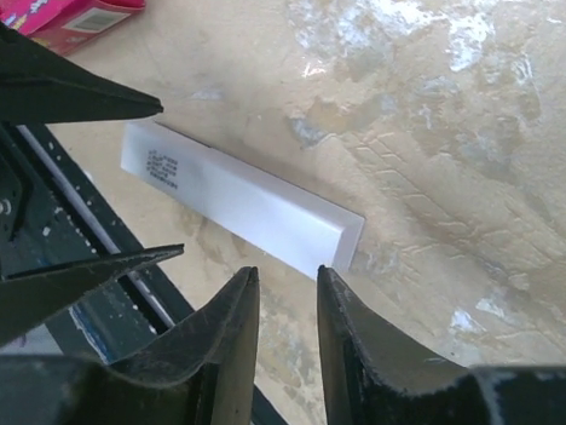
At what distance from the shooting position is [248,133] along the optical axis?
0.833 feet

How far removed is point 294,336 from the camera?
0.256m

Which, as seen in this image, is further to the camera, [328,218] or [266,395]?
[266,395]

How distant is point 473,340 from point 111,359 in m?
0.271

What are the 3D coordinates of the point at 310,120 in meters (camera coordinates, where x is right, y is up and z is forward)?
(0.013, 0.044, 0.230)

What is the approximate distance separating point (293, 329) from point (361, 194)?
0.086 meters

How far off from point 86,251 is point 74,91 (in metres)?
0.197

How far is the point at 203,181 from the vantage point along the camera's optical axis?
0.798 ft

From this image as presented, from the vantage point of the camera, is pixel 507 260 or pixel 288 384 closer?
pixel 507 260

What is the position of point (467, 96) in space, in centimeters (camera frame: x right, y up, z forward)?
(7.2, 4.5, 18.4)

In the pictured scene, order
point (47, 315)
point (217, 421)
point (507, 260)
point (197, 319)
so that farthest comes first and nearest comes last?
1. point (507, 260)
2. point (47, 315)
3. point (197, 319)
4. point (217, 421)

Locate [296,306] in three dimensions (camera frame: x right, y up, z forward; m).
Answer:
(0.007, -0.050, 0.252)

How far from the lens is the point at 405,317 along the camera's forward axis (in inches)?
8.45

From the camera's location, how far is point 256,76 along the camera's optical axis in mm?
245

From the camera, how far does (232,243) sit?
273 mm

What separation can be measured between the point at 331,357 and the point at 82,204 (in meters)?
0.315

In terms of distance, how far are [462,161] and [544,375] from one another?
168 mm

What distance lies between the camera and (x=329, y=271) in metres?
0.135

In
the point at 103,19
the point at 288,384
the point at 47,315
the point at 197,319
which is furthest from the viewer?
the point at 103,19

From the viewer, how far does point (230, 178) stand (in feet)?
0.764

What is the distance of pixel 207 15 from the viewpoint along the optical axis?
10.20 inches

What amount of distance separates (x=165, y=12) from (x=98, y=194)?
0.142 metres
